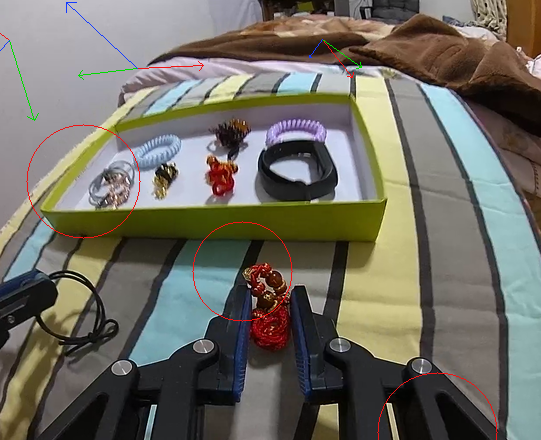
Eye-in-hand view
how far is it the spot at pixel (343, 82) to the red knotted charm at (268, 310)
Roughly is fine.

~337 mm.

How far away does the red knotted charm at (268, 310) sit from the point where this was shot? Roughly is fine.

~120 mm.

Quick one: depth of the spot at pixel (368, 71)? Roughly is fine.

~466 mm.

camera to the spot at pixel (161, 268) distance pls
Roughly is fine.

~161 mm.

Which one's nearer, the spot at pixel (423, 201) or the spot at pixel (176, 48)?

The spot at pixel (423, 201).

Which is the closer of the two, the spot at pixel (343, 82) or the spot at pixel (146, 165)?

The spot at pixel (146, 165).

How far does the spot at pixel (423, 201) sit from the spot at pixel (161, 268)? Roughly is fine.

~187 mm.

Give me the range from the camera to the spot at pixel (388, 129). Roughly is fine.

~241 mm.

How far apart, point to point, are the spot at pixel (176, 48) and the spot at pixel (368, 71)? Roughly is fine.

~603 mm.

